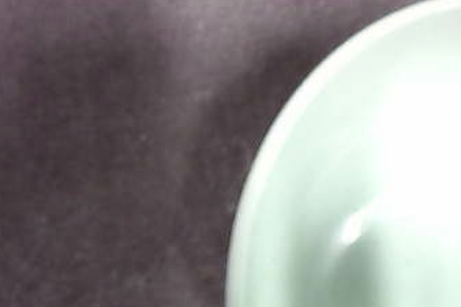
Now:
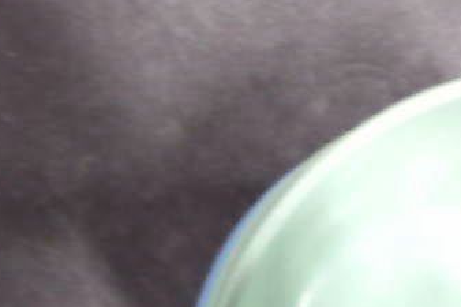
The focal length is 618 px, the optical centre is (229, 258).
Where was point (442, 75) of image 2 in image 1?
out of view
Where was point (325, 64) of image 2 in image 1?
out of view
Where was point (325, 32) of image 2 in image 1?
out of view
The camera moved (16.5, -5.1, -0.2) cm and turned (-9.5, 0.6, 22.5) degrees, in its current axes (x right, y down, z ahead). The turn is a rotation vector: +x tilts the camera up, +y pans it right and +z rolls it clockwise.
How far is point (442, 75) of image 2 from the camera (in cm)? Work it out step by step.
Match in image 1: out of view, so can't triangulate
Depth ~ 22.4 cm
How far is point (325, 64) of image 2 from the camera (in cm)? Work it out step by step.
Match in image 1: out of view, so can't triangulate
Depth ~ 21.6 cm
